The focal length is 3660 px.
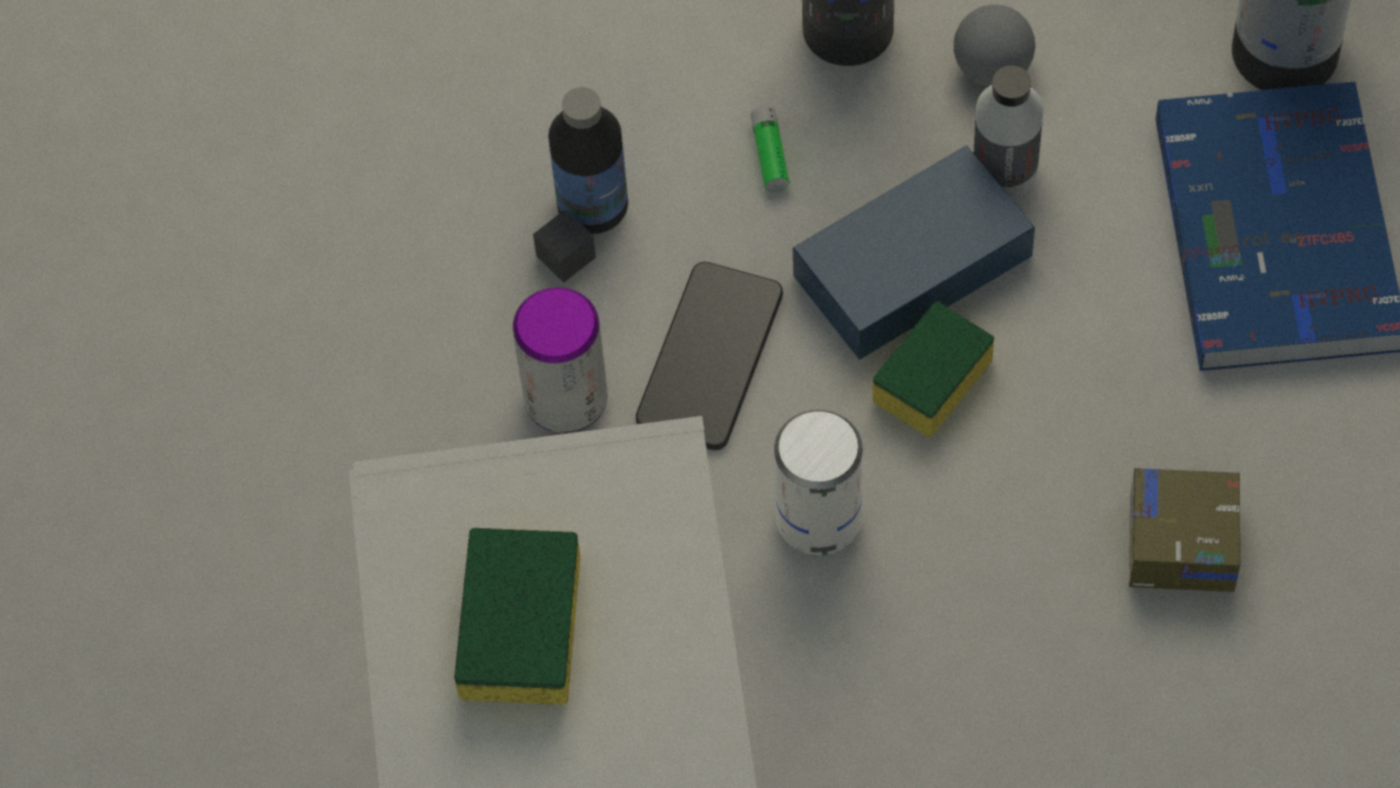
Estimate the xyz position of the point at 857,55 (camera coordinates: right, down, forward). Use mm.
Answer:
(129, -278, 3003)

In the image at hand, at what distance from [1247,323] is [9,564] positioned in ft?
3.207

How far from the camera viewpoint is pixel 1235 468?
2.829 meters

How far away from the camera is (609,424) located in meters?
2.865

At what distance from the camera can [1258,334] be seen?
285.0 cm

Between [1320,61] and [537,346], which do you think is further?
[1320,61]

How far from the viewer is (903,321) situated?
2876 millimetres

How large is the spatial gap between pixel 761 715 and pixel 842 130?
521 millimetres

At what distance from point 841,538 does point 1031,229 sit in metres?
0.301

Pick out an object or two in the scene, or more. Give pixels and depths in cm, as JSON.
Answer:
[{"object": "can", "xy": [560, 359], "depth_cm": 275.7}, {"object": "bottle", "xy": [1009, 130], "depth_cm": 287.0}]

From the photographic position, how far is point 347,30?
3.049m

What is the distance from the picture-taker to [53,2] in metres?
3.073

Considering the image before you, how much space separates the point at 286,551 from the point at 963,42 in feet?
2.240

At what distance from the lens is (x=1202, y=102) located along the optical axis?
2953mm

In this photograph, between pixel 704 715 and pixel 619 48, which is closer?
pixel 704 715

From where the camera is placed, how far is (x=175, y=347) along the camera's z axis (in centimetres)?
291.1

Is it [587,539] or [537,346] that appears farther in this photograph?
[537,346]

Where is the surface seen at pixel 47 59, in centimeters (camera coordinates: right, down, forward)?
(-54.2, -27.8, 304.6)
